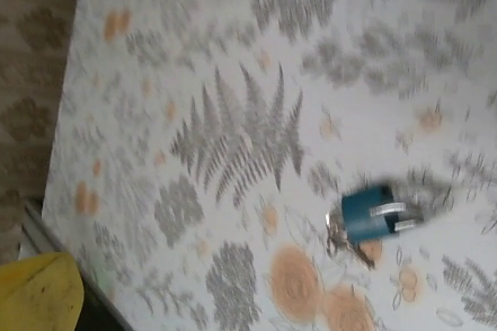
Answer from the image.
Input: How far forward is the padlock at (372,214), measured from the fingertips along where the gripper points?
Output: About 9.0 centimeters.
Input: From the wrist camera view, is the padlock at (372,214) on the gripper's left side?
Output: No.
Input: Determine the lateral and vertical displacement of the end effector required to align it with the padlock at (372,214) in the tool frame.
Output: 3.6 centimeters right; 5.9 centimeters down.
